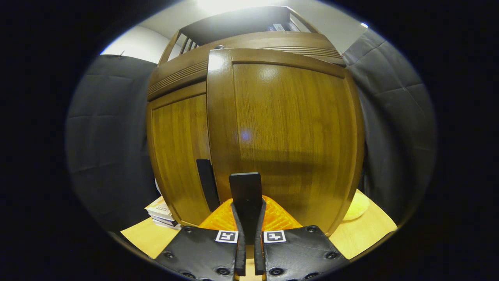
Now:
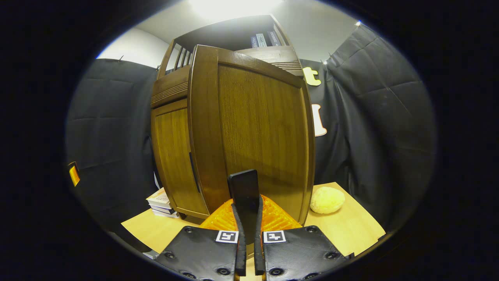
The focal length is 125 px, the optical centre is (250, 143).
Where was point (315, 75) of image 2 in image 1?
hidden
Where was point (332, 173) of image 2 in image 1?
hidden
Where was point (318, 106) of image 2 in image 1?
hidden
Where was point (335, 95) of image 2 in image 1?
hidden
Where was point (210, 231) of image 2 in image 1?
on the gripper
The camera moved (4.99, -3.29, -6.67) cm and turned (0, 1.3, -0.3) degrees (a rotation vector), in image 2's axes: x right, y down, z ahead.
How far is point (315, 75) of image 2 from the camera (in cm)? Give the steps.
Match in image 1: hidden, so can't triangulate
Depth ≈ 97.4 cm
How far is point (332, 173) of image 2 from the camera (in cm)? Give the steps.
Match in image 1: hidden, so can't triangulate
Depth ≈ 95.5 cm
